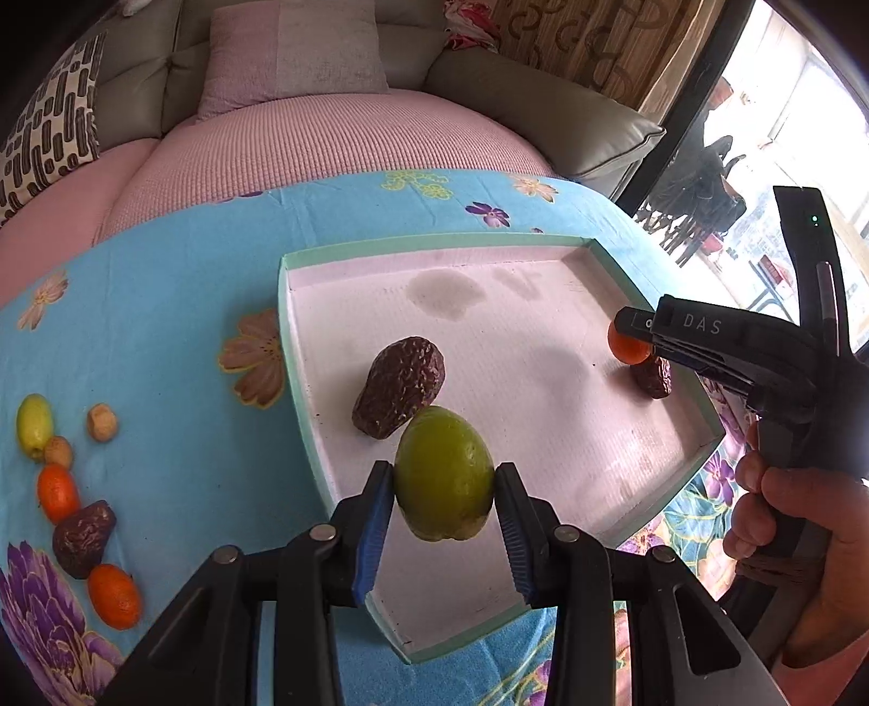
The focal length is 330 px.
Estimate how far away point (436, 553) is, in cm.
15.0
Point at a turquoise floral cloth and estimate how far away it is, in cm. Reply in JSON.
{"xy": [163, 337], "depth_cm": 16.8}
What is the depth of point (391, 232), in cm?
26.3
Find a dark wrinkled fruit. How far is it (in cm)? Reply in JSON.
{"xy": [400, 394], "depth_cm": 16.0}
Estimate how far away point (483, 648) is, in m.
0.128
